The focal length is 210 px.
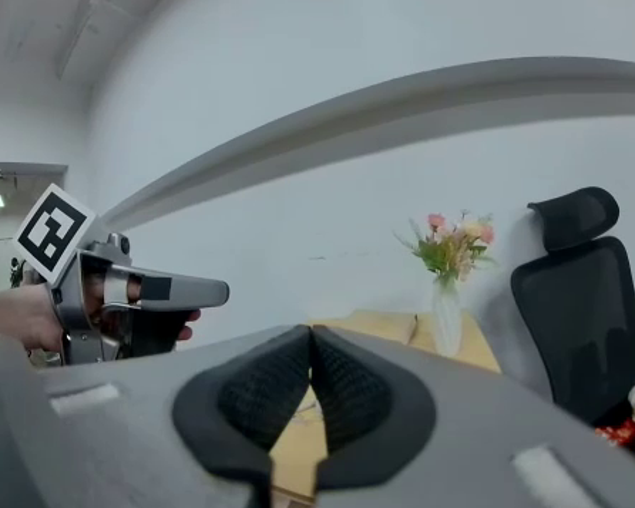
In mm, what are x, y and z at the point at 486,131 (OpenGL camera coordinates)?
(576, 389, -540)

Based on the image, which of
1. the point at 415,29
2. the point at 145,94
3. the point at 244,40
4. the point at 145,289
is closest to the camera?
the point at 145,289

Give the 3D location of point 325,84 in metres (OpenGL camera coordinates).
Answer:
(0.028, 0.522, -0.541)

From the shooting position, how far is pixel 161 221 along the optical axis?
1186 millimetres

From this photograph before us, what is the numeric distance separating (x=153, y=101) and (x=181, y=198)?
2.032 feet

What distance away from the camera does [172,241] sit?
3.835 ft

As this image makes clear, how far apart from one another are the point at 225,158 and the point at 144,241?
1010 mm

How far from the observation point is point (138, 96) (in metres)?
0.910

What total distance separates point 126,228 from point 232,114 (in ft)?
4.933

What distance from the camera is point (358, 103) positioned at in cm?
59.5

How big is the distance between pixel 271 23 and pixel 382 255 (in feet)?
3.342

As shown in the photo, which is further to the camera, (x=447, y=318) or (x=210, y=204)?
(x=210, y=204)

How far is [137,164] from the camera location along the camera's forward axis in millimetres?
978

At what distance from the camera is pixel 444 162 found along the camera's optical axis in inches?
24.27

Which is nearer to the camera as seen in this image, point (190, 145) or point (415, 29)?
point (415, 29)

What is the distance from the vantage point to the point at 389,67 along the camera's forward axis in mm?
466

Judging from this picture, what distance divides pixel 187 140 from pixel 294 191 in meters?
0.558

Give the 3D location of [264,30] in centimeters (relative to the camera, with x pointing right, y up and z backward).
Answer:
(-21.1, 87.5, -56.1)

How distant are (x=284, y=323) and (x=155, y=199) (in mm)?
1137

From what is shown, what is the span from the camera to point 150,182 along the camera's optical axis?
0.941 m

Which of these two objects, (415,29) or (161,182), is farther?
(161,182)

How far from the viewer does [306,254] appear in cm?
86.1

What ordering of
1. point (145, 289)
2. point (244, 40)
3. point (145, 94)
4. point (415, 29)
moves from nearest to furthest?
point (145, 289) → point (415, 29) → point (244, 40) → point (145, 94)
